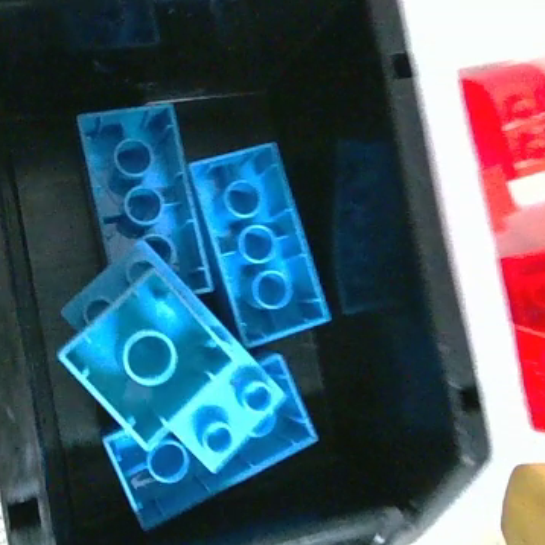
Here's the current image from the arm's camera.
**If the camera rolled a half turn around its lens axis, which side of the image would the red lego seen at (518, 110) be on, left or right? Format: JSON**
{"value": "left"}

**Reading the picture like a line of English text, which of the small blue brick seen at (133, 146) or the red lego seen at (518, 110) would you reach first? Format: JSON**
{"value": "the small blue brick"}

